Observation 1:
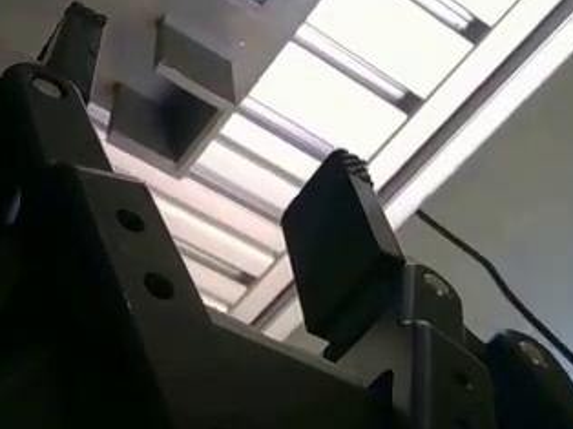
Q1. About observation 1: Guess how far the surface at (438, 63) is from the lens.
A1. 30.5 cm

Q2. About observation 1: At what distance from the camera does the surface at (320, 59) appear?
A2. 29.7 cm

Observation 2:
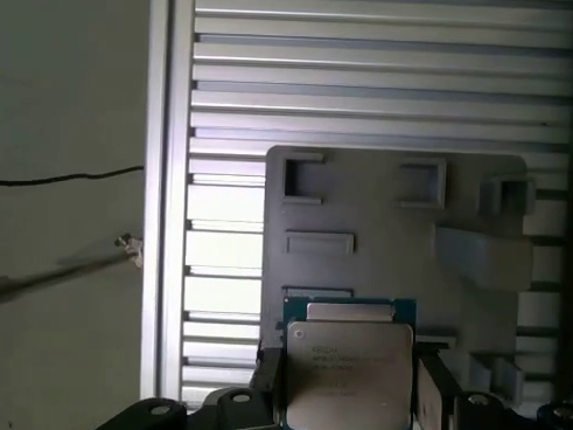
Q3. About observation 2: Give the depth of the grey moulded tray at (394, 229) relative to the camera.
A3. 38.1 cm

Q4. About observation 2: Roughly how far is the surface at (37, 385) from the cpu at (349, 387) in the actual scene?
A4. 140.2 cm

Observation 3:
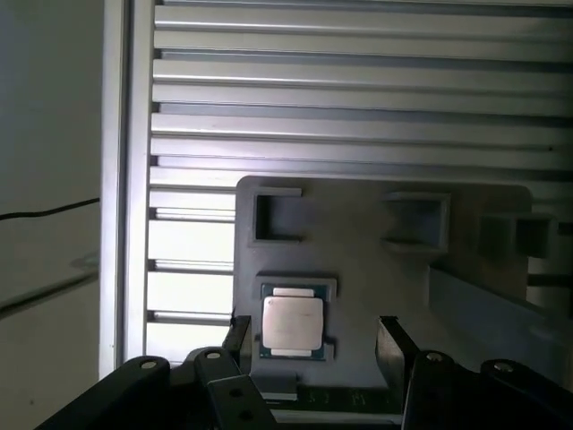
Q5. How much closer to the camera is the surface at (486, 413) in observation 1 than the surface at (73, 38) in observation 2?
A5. 116.0 cm

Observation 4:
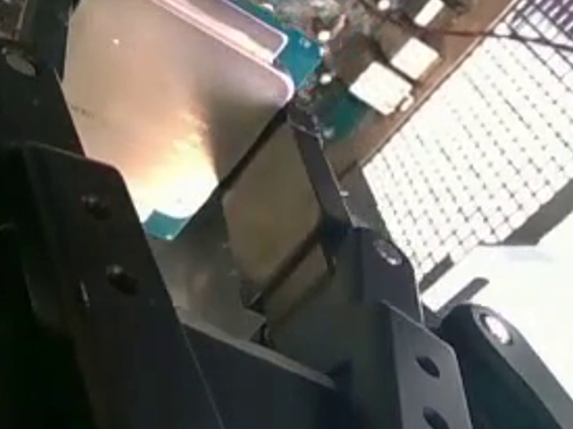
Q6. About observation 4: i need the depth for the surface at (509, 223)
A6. 28.8 cm

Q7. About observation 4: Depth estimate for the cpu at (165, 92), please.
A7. 13.6 cm

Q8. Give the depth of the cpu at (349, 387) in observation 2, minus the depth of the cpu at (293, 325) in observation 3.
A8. -9.4 cm

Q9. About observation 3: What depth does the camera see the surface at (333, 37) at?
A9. 26.0 cm

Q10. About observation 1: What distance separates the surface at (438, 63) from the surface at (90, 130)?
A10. 23.0 cm

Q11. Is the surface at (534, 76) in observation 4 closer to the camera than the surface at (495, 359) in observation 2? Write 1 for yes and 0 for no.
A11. 1

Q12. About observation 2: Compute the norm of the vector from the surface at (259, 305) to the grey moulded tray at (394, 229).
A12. 13.1 cm

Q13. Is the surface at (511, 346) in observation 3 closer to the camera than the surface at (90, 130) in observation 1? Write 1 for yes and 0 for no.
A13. 0

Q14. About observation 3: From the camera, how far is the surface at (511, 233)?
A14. 22.0 cm

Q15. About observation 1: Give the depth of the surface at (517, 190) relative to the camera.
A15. 139.8 cm

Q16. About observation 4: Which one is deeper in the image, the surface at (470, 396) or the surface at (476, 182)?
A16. the surface at (476, 182)

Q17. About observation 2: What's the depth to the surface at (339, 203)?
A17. 38.4 cm

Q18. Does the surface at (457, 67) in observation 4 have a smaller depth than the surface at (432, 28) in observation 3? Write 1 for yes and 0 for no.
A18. 0

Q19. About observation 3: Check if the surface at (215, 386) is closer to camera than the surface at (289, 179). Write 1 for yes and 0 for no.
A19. 1

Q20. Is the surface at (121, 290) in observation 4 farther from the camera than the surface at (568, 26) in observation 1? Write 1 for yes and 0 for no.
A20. 0

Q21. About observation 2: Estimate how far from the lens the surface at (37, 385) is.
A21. 129.1 cm

